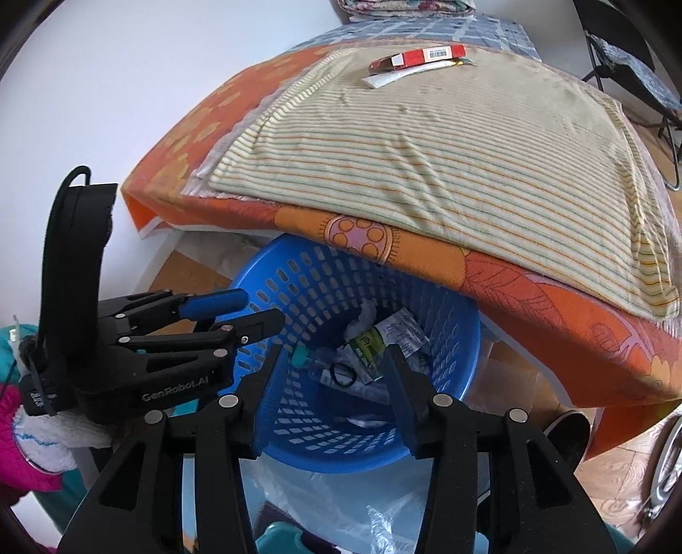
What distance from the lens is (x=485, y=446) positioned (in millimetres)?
62

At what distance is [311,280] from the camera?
349mm

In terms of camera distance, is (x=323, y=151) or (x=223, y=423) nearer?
(x=223, y=423)

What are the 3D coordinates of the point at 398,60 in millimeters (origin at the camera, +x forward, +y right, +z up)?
(234, 79, 279)

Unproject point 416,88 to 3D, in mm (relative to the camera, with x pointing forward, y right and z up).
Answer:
(251, 101, 242)

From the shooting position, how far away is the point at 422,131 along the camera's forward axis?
0.208 meters

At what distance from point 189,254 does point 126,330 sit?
2.394 ft

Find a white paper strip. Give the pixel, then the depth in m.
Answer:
(385, 77), 0.260 m

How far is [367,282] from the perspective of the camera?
1.211 ft

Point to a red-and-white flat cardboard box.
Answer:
(420, 57)

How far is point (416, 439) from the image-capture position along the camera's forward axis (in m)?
0.066

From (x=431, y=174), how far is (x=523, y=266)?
0.328ft

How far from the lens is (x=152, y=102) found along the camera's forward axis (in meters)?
0.516

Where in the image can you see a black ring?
[343,376]

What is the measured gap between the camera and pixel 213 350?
0.365ft

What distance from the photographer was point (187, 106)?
627 mm

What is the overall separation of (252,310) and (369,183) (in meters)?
0.192

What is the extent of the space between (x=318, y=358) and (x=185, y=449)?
0.325m

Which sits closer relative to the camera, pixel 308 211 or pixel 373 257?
pixel 373 257

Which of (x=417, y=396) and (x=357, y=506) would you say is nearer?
(x=417, y=396)
